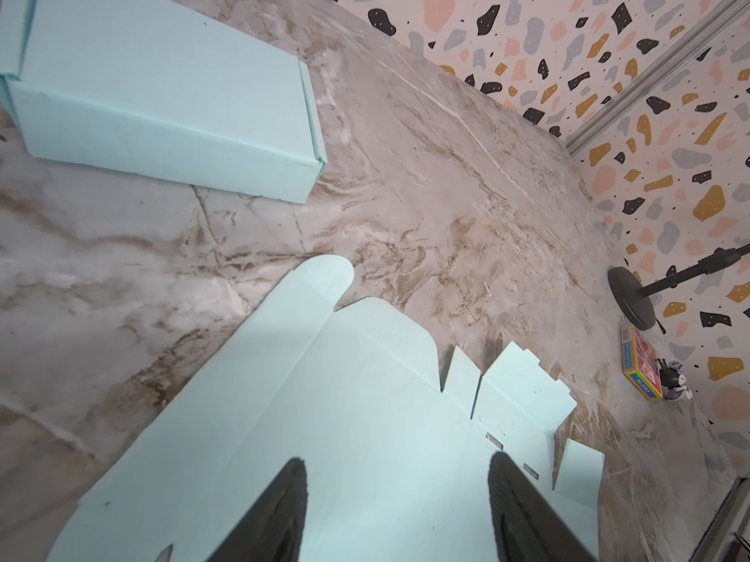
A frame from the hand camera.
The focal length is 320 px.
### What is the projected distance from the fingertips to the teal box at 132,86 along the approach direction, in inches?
5.5 inches or so.

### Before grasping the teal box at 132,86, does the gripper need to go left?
Yes

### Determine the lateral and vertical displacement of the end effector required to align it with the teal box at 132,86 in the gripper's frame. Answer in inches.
You'd move 5.5 inches left and 4.2 inches up.

